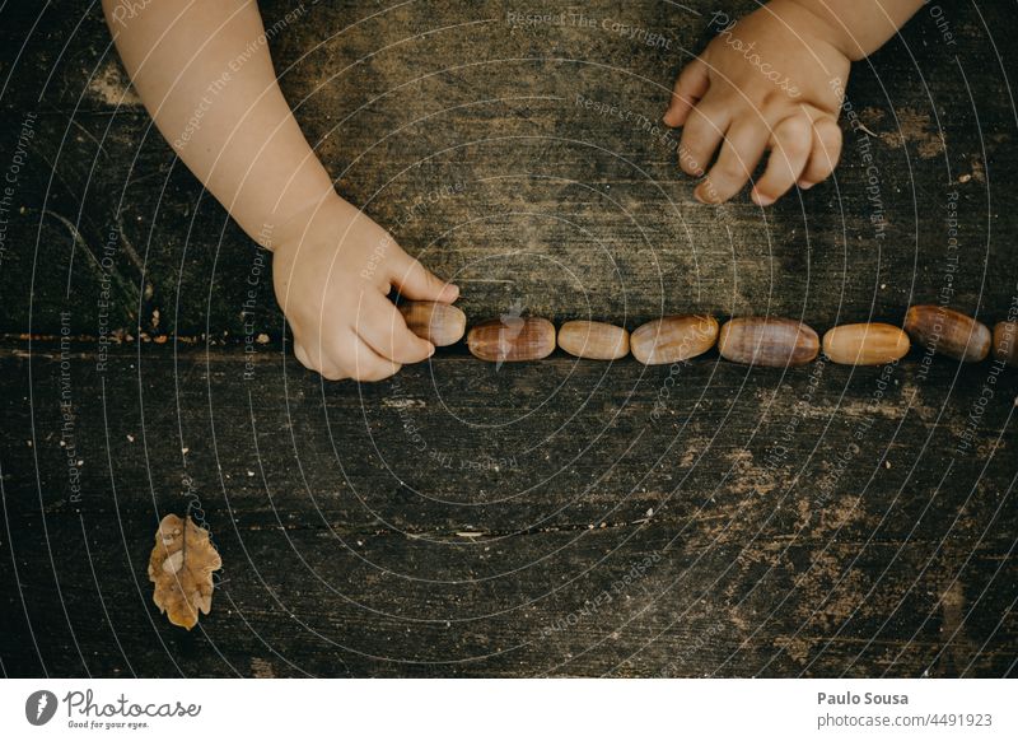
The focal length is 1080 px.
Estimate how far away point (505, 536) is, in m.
0.36
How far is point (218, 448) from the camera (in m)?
0.36
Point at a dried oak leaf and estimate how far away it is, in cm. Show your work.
Location: (182, 571)
Edges: (178, 517), (188, 629)
Size in the image = sqrt((188 - 178)^2 + (629 - 517)^2) = 112 px
Physical size: about 3.7 cm
Distance = focal length * physical size / size in the image = 1080 * 3.7 / 112 = 35.7 cm
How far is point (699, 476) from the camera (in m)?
0.36
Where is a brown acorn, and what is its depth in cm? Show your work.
Location: (767, 341)
Edges: (718, 339), (818, 345)
Size in the image = sqrt((818 - 718)^2 + (345 - 339)^2) = 100 px
Physical size: about 3.3 cm
Distance = focal length * physical size / size in the image = 1080 * 3.3 / 100 = 35.6 cm
